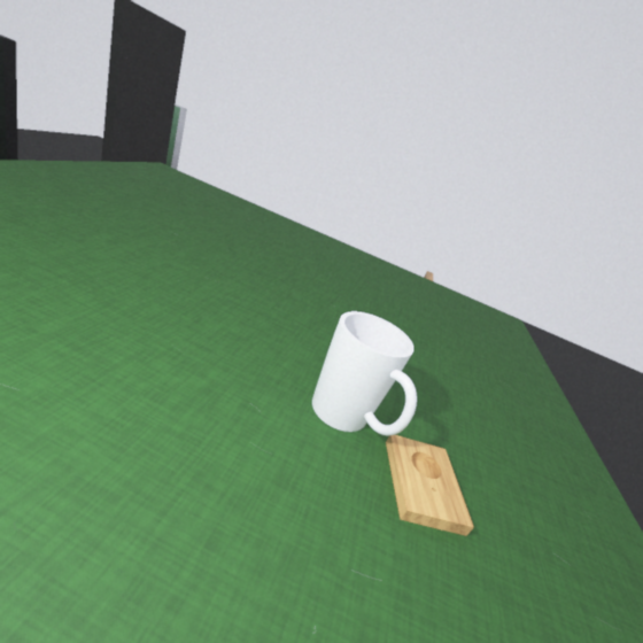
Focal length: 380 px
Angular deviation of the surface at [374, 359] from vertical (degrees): 2
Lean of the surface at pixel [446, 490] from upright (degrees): 90
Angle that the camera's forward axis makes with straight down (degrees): 64
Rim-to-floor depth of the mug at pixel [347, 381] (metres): 0.103
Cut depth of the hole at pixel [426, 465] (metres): 0.012
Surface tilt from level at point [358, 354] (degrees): 88
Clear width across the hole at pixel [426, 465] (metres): 0.033
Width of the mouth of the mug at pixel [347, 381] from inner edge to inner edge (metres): 0.073
